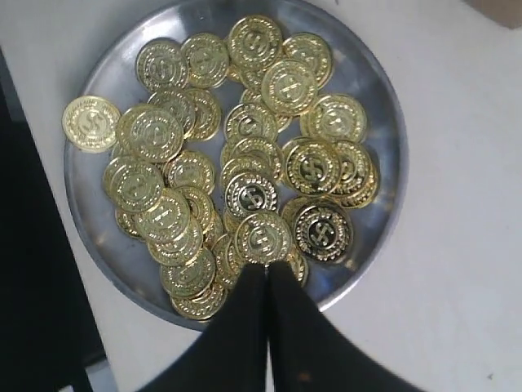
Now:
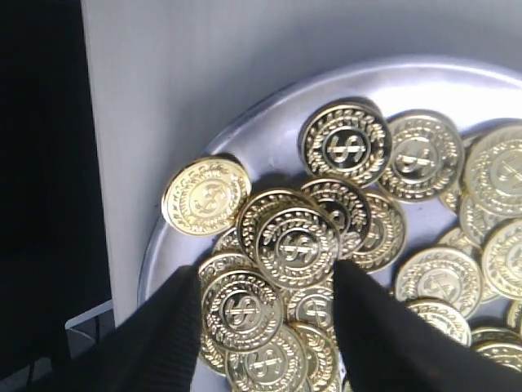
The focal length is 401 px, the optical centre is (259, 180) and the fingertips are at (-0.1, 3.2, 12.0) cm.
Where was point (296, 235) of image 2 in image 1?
[152, 127]
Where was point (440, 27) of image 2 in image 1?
out of view
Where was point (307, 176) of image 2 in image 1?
[150, 94]
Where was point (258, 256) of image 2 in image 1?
[135, 149]
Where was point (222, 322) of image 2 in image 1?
[126, 198]
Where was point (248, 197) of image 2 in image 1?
[119, 117]
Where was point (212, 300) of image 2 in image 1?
[116, 188]
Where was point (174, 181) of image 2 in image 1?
[64, 115]
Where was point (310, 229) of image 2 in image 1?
[157, 121]
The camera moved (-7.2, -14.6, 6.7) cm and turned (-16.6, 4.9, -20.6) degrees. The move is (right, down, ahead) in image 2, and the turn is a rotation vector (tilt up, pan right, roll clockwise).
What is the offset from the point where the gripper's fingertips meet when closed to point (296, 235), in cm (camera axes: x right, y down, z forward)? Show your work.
In image 1: (152, 127)
Lens distortion: small
With the camera's turn undone = (152, 127) rotated by (16.6, -4.9, 20.6) degrees = (153, -47)
Shift in y = -47 - 235 = -282 px
Pixels from centre = -47 - 180 = -227 px
Depth = (focal length × move down - pixels from centre × move ahead) / shift = (401 × (-14.6) - (-227) × 6.7) / (-282) = (-5854.6 - (-1520.9)) / (-282) = -4333.7 / (-282) = 15.4 cm
Right of the camera = (x - centre x) × depth / focal length = (296 - 259) × 15.4 / 401 = 1.4 cm
Down from the camera = (y - centre y) × depth / focal length = (235 - 180) × 15.4 / 401 = 2.1 cm
Offset = (right, down, depth) - fingertips = (1.4, 2.1, 15.4) - (-0.1, 3.2, 12.0) = (1.5, -1.1, 3.4) cm
Between the fingers? no
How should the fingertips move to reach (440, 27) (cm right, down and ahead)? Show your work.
In image 1: out of view, so can't triangulate
Depth by eye ≈ 14.5 cm
Right of the camera = (x - centre x) × depth / focal length = (440 - 259) × 14.5 / 401 = 6.5 cm
Down from the camera = (y - centre y) × depth / focal length = (27 - 180) × 14.5 / 401 = -5.5 cm
Offset = (right, down, depth) - fingertips = (6.5, -5.5, 14.5) - (-0.1, 3.2, 12.0) = (6.6, -8.7, 2.5) cm
Between the fingers? no
